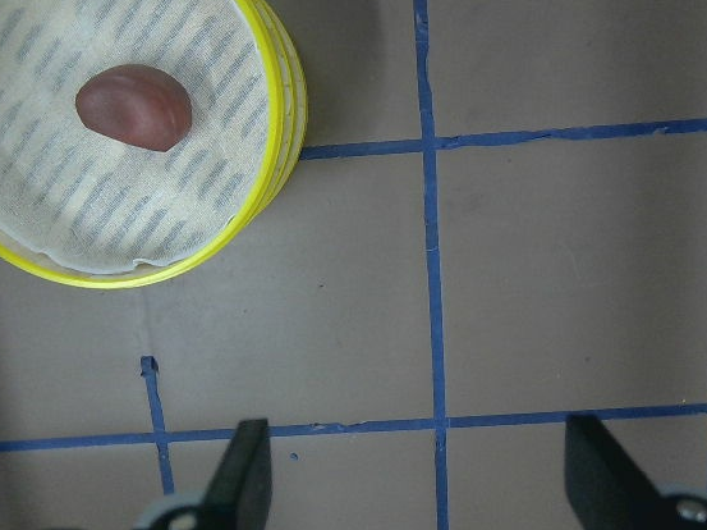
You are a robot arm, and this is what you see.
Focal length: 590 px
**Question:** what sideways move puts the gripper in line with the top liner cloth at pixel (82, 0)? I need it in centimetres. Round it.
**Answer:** 19 centimetres to the left

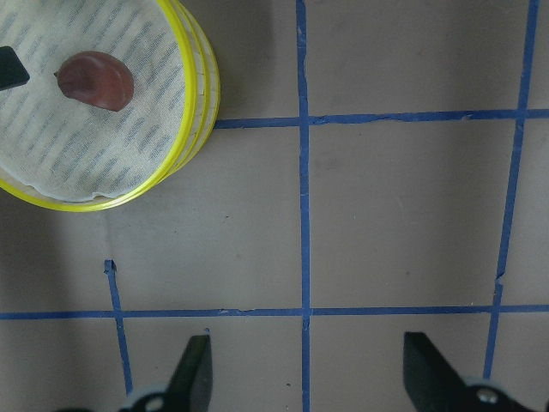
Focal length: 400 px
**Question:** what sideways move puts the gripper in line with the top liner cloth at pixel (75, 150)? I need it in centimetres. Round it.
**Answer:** 20 centimetres to the left

